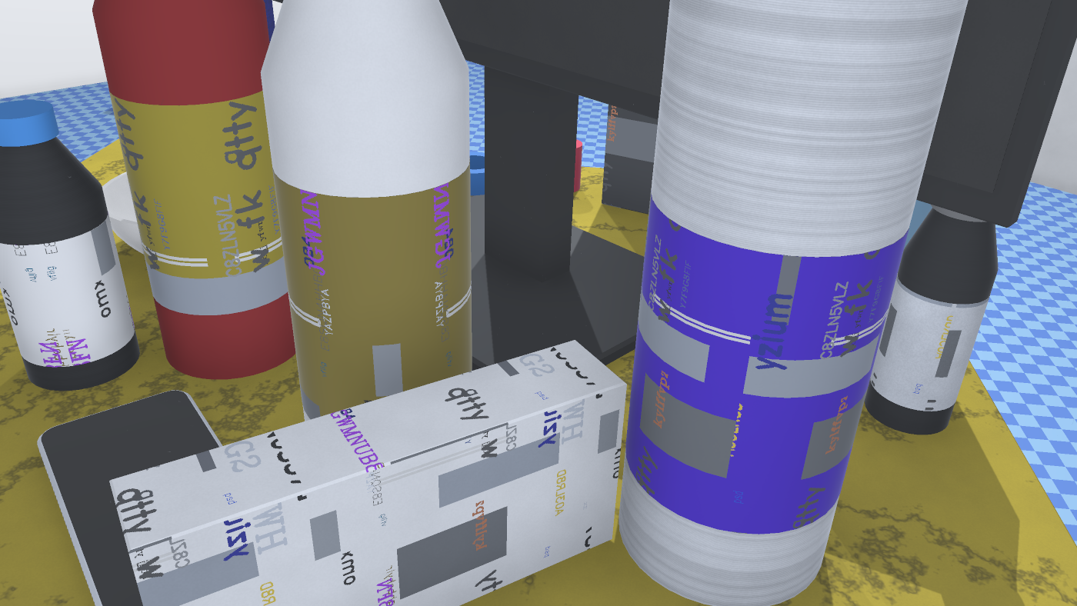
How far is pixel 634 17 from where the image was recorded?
425 millimetres

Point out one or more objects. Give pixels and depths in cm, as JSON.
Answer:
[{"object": "bottle", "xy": [58, 258], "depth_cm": 42.6}]

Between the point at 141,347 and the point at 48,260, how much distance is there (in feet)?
0.287

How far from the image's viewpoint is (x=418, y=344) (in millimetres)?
350

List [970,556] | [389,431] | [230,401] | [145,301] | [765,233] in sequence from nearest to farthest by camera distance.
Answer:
[765,233] < [389,431] < [970,556] < [230,401] < [145,301]

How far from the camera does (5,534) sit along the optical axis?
1.215 feet

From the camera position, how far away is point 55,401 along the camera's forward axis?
1.481 ft

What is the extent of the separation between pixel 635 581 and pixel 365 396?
13.3 centimetres

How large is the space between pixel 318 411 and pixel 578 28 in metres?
0.233

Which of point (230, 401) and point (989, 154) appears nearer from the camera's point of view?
point (989, 154)

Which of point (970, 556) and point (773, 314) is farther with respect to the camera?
point (970, 556)

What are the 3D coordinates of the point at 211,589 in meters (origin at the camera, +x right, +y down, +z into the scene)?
(-0.102, 0.090, 0.276)

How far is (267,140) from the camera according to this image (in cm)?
43.3

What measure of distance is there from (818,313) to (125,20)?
1.026 feet

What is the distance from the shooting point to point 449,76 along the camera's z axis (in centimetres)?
31.2

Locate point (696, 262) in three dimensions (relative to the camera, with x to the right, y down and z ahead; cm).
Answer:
(5.1, -1.3, 28.7)

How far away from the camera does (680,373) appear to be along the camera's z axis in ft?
1.012

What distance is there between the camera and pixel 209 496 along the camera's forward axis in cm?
27.5
